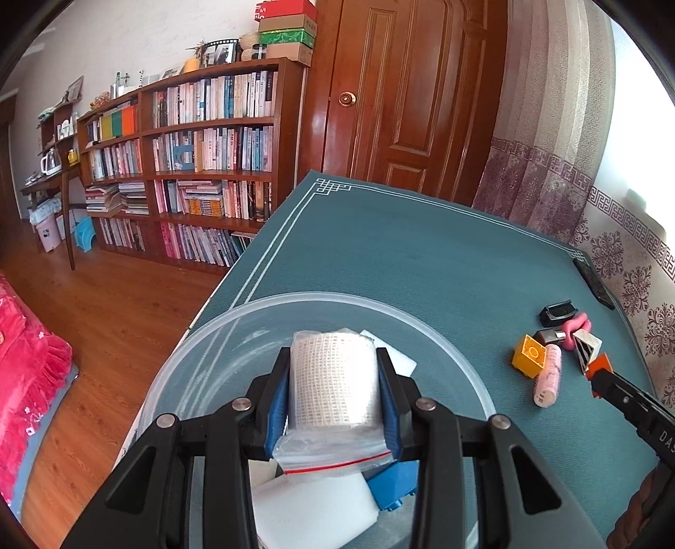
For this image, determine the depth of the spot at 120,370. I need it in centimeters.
I'd say 81.1 centimeters.
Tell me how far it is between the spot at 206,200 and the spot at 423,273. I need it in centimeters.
roughly 121.6 centimeters
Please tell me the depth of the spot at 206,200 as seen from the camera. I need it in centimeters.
115.3 centimeters.
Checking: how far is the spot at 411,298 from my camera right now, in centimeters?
Maybe 26.6 centimeters.
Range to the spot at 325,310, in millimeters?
It's roughly 199 millimeters from the lens.
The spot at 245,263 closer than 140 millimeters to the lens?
No.
